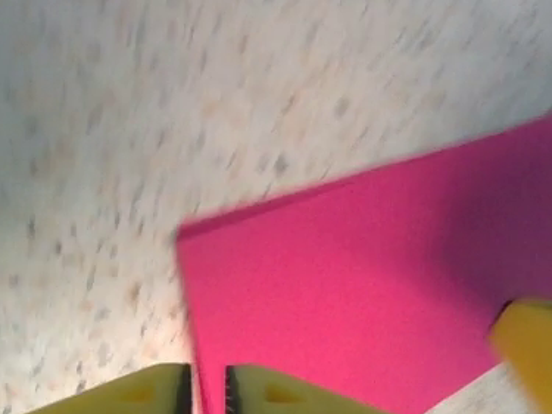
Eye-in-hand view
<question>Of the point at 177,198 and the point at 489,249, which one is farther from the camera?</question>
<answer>The more distant is the point at 489,249.</answer>
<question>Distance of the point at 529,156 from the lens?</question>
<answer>About 23.5 centimetres from the camera.</answer>
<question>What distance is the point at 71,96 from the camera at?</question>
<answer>Depth: 11.6 centimetres.</answer>
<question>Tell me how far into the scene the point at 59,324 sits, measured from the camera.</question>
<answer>That's 12.4 centimetres.</answer>
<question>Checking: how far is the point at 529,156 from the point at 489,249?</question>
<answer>The distance is about 4.0 centimetres.</answer>
